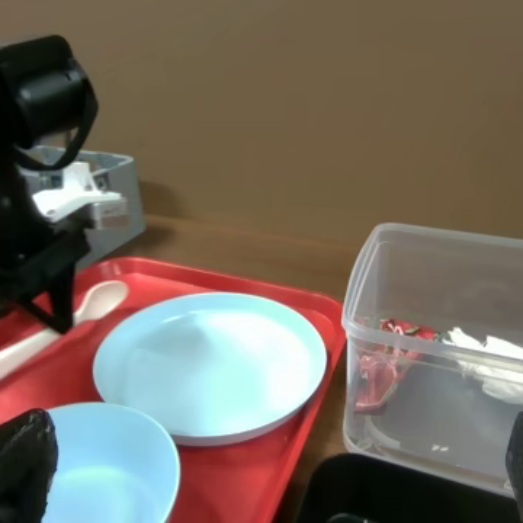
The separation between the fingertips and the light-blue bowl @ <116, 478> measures 235mm.
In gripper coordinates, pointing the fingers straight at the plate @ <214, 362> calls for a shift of 59mm to the left and 172mm down.
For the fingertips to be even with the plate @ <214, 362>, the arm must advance 253mm.
